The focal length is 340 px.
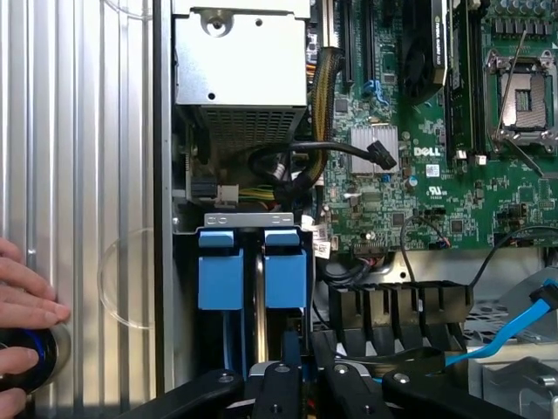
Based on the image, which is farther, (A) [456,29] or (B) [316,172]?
(A) [456,29]

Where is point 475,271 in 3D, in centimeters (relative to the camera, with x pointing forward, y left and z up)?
(34.2, -19.8, -5.8)

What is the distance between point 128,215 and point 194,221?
0.532 feet

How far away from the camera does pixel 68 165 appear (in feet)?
1.054

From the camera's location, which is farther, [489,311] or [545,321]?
[489,311]

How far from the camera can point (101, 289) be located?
320 millimetres

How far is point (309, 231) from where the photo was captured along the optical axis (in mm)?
175

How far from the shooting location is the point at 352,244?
12.47 inches

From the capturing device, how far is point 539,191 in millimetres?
338

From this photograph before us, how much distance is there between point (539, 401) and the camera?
19.1 centimetres

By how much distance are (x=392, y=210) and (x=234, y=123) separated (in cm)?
19.3

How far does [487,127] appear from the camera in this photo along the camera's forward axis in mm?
332

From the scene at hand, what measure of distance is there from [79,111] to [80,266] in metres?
0.147

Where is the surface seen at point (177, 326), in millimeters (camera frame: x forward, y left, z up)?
(163, 48, -54)

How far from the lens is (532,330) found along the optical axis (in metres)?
0.266

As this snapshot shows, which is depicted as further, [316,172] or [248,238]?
[316,172]

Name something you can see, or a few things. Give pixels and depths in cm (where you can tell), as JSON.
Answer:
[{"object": "disk", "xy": [286, 284], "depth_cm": 17.2}, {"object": "blue cable", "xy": [500, 340]}, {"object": "knob", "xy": [49, 356], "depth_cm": 28.8}]

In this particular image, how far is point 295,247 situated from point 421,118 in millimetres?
229
